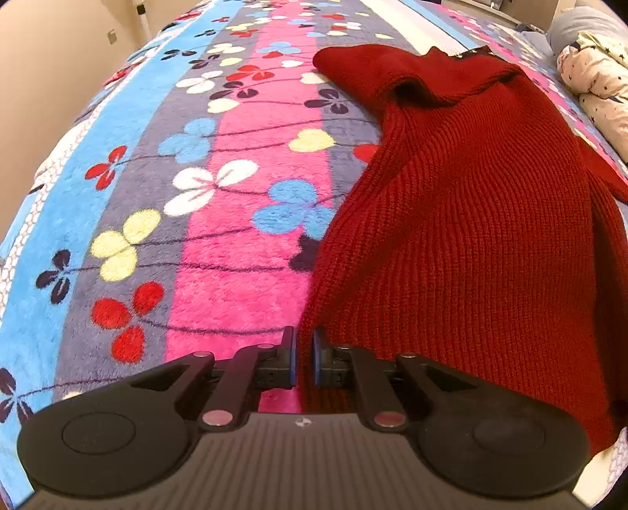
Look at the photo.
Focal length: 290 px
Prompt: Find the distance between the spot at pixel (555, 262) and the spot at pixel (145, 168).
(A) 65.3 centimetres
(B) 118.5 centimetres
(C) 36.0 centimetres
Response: (C) 36.0 centimetres

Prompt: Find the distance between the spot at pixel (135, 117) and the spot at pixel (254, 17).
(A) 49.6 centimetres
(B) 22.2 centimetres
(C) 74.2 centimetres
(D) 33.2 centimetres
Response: (A) 49.6 centimetres

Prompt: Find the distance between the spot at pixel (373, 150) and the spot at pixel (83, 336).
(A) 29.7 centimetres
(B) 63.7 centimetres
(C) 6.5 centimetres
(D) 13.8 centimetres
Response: (A) 29.7 centimetres

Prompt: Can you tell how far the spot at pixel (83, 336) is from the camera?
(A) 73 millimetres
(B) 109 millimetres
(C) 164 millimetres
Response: (C) 164 millimetres

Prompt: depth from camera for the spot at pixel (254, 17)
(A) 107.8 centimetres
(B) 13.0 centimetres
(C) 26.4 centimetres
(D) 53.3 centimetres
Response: (D) 53.3 centimetres

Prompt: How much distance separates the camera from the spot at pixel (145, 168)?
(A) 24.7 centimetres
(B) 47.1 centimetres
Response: (A) 24.7 centimetres

